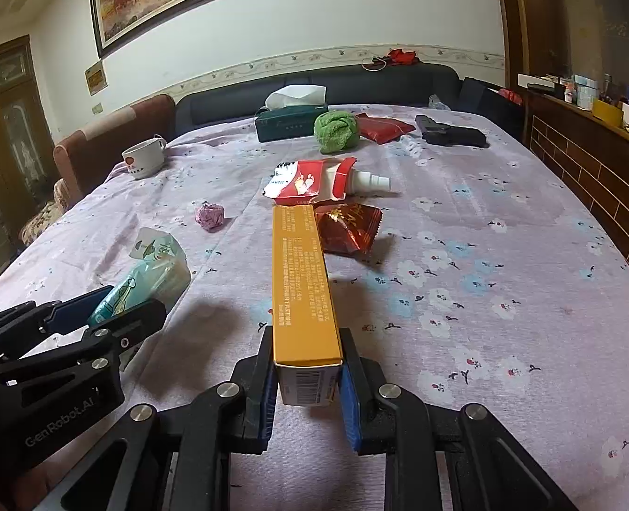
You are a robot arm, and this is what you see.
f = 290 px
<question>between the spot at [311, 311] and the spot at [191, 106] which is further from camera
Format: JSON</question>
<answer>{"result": "spot at [191, 106]"}</answer>
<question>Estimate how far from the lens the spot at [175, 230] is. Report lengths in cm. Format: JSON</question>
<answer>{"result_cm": 29.3}</answer>
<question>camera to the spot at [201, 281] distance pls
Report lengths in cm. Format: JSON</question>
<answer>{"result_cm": 21.9}</answer>
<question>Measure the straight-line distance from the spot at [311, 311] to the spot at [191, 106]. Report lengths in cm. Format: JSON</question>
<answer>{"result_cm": 196.7}</answer>
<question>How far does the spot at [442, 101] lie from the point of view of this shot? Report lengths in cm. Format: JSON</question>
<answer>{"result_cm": 119.9}</answer>
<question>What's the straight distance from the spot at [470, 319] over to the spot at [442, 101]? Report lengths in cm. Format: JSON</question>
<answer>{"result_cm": 143.2}</answer>
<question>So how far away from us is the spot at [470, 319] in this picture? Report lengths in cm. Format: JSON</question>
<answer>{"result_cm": 16.0}</answer>
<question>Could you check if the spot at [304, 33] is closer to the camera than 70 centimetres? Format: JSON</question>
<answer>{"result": false}</answer>
